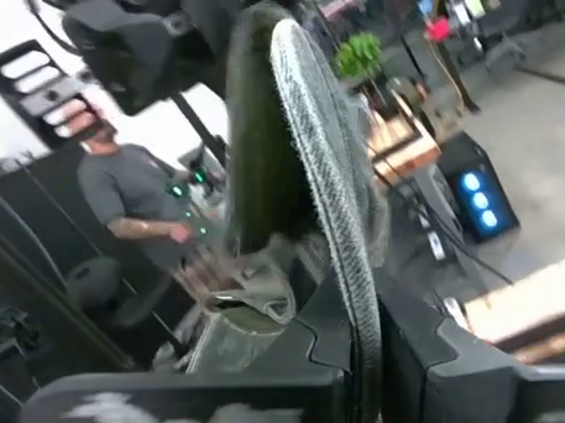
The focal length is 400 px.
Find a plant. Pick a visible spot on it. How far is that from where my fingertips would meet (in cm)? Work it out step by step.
Where the fingertips would meet: pixel (365, 289), depth ≈ 10.9 cm
Plant: pixel (357, 59), depth ≈ 196.9 cm
Forward = object depth - fingertip depth = 196.9 - 10.9 = 186.0 cm
Right of the fingertips ≈ 14.4 cm
Down from the fingertips ≈ -81.2 cm
Distance = √(forward² + right² + down²) = √(186.0² + 14.4² + (-81.2)²) = 203.5 cm
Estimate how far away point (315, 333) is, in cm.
6.9
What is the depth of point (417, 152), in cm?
149.7
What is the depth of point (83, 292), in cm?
256.0
